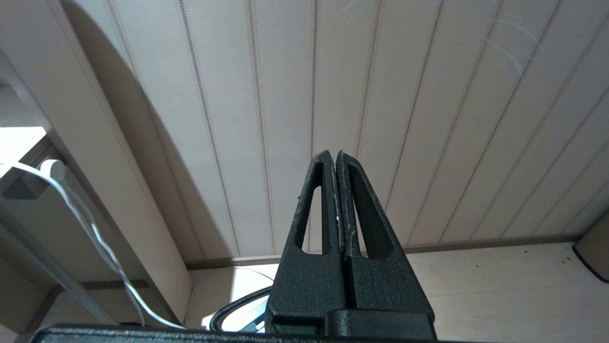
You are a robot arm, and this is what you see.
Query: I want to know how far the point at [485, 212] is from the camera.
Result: about 112.7 centimeters
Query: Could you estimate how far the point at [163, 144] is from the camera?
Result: about 79.5 centimeters
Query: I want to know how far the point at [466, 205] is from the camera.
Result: about 108.3 centimeters
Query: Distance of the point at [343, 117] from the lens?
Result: about 78.7 centimeters
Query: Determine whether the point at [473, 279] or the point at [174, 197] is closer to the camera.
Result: the point at [174, 197]
